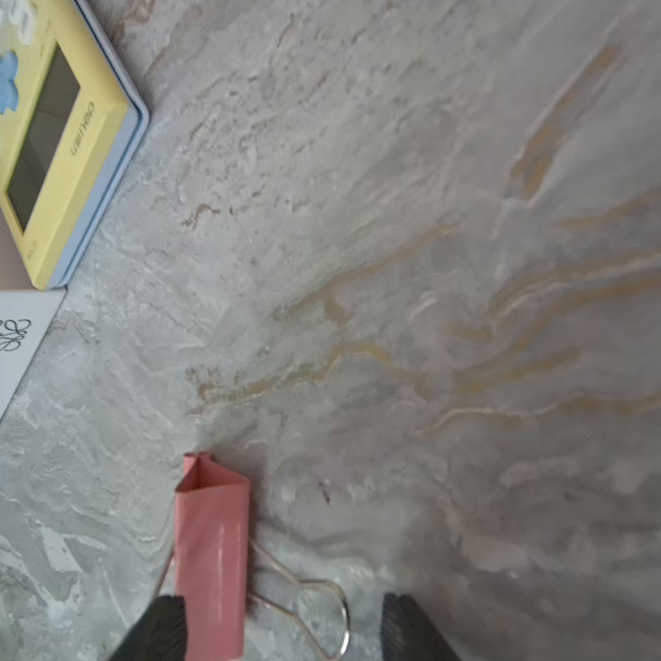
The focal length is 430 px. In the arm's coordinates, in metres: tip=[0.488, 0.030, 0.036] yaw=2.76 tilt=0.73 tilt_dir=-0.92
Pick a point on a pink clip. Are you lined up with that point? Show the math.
Pink clip: pixel (211, 558)
Spot straight below the gripper: (337, 575)
Offset right in the picture: about -0.030 m
Offset up in the picture: about 0.001 m
Picture right, in the arm's axes = (cos(yaw), sin(yaw)) = (cos(2.76), sin(2.76)) = (-0.928, 0.372)
Picture up, in the arm's axes = (-sin(yaw), cos(yaw)) = (-0.372, -0.928)
Move = offset right * picture right + offset up * picture up = -0.030 * (-0.928, 0.372) + 0.001 * (-0.372, -0.928) = (0.027, -0.012) m
New position = tip + move = (0.488, 0.030) + (0.027, -0.012) = (0.515, 0.018) m
Distance to move = sqrt(0.027^2 + (-0.012)^2) = 0.030 m
Lined up (within 0.02 m)? 0.030 >= 0.02, so no
